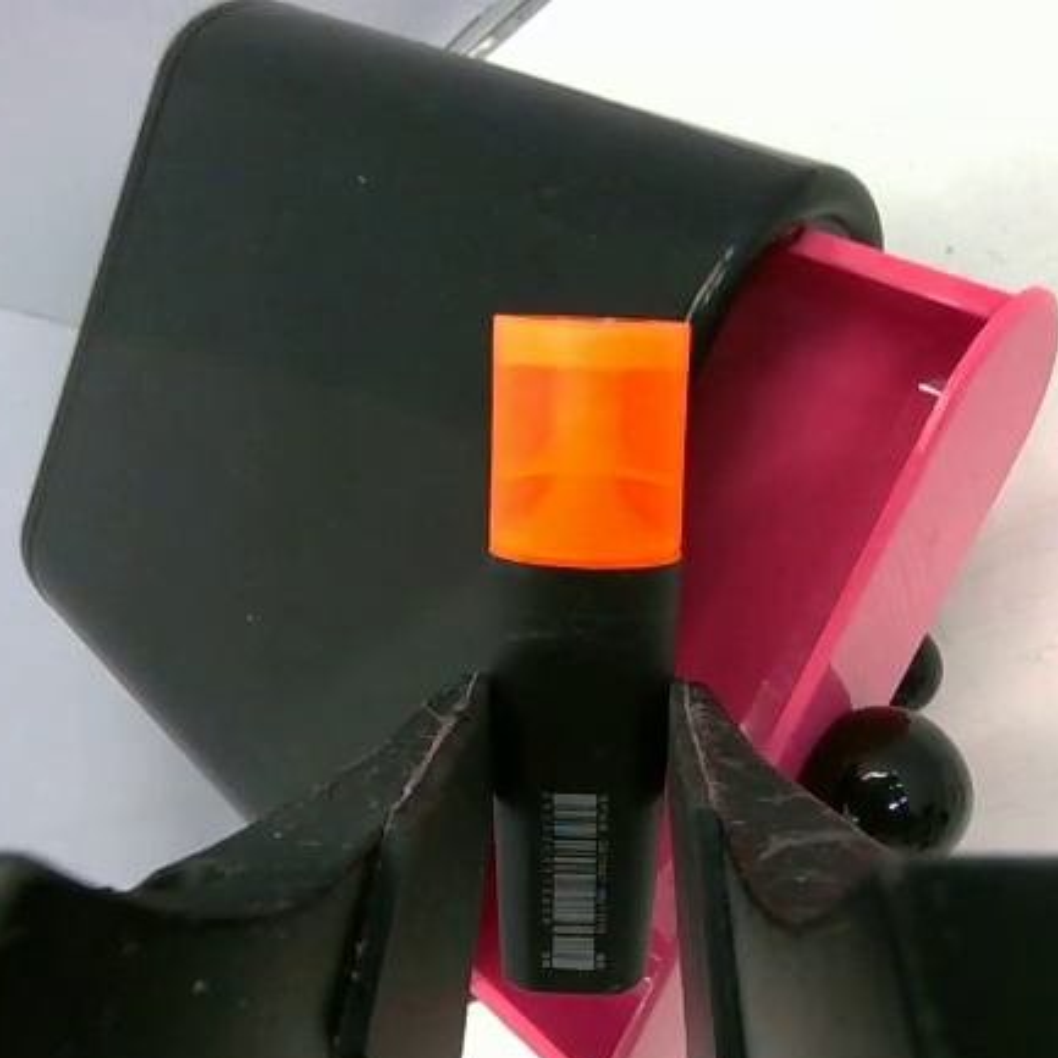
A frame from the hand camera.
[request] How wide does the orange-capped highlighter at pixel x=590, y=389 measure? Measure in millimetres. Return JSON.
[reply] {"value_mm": 24}
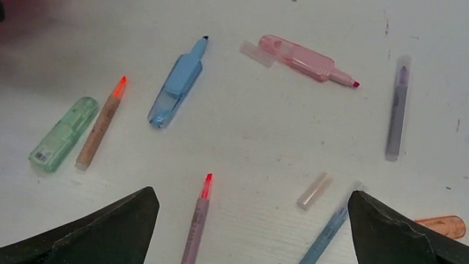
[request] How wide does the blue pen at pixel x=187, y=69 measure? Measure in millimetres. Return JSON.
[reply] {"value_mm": 25}
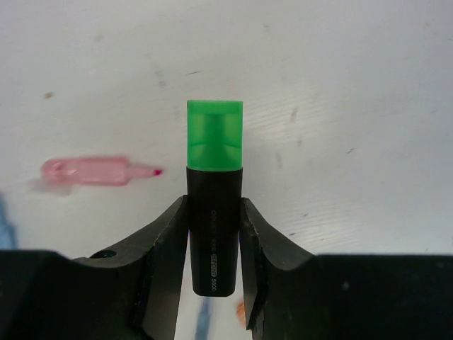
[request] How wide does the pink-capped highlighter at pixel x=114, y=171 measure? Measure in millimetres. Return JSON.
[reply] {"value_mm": 27}
